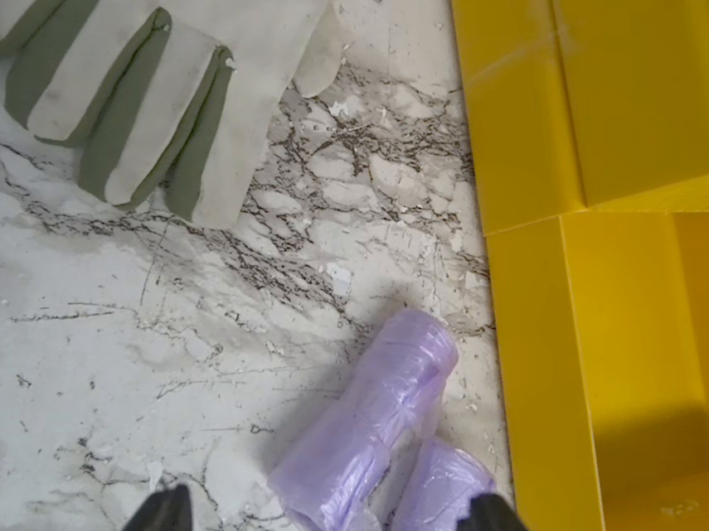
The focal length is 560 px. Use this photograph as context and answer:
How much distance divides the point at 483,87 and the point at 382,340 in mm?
153

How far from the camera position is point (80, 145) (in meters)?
0.24

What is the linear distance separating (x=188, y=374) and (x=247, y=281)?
4.8cm

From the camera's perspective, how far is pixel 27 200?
0.23 metres

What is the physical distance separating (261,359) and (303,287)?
1.53 inches

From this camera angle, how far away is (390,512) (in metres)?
0.29

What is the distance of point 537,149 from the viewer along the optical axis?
293 mm

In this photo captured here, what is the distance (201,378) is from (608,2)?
9.66 inches

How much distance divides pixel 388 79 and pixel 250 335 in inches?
6.39

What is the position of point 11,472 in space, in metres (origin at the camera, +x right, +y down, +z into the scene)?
(-0.135, 0.075, 0.219)

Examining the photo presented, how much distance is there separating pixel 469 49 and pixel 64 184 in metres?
0.24

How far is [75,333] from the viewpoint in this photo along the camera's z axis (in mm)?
233

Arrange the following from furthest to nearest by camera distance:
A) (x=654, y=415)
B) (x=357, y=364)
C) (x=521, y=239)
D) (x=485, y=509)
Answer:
(x=654, y=415)
(x=521, y=239)
(x=357, y=364)
(x=485, y=509)

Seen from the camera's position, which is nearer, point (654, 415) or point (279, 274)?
point (279, 274)

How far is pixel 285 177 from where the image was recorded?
0.29 metres

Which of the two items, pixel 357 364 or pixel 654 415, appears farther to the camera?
pixel 654 415

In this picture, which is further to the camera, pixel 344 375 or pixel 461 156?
pixel 461 156

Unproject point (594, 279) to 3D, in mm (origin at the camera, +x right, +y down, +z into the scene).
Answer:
(152, 6, 373)

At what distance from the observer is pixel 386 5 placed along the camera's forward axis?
332 millimetres

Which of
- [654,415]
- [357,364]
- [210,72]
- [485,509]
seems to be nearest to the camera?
[485,509]

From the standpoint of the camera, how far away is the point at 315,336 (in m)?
0.28

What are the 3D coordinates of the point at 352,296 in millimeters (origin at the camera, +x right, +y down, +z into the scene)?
(-3, 14, 297)

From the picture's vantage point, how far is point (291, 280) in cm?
28.2
